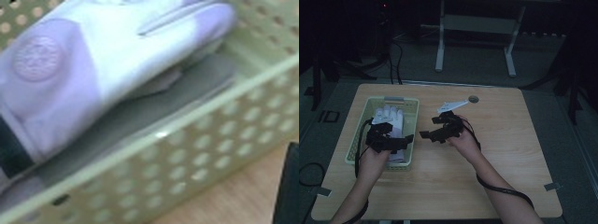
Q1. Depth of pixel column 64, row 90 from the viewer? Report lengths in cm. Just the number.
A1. 22.4

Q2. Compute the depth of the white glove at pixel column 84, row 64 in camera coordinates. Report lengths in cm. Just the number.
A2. 23.1

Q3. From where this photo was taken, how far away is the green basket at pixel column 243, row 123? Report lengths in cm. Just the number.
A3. 21.6

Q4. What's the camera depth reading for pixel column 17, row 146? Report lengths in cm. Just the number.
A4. 19.8

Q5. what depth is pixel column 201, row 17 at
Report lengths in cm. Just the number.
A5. 24.8

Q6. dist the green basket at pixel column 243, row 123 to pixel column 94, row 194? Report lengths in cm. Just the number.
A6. 8.6

